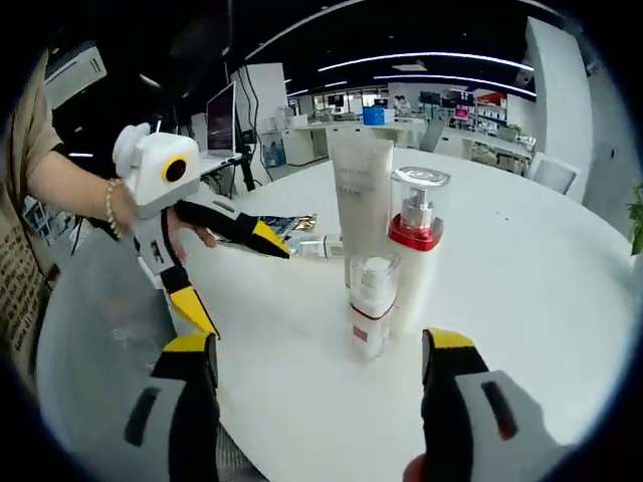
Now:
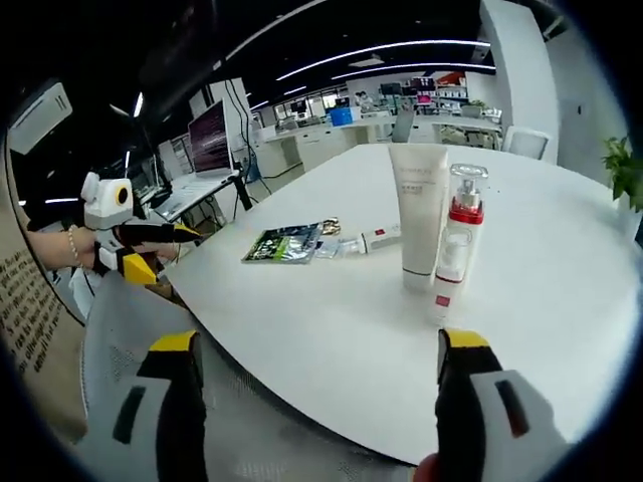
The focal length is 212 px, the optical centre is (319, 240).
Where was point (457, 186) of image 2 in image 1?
[403, 196]
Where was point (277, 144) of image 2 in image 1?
[307, 133]
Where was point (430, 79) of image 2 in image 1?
[470, 95]
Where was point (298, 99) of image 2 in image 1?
[338, 93]
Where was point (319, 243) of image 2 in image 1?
[287, 238]
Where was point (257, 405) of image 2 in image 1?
hidden
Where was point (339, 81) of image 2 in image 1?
[380, 82]
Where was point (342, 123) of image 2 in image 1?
[373, 123]
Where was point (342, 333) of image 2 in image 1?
[264, 333]
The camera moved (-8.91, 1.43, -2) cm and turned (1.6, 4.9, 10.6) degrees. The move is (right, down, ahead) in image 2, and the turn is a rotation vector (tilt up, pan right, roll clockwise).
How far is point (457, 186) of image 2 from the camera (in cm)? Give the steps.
In image 1: (403, 196)
Lens distortion: too large to triangulate
Depth by eye ≈ 16.2 cm
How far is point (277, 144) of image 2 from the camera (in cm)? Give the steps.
In image 1: (307, 133)
Lens distortion: too large to triangulate
Depth by eye ≈ 345.6 cm
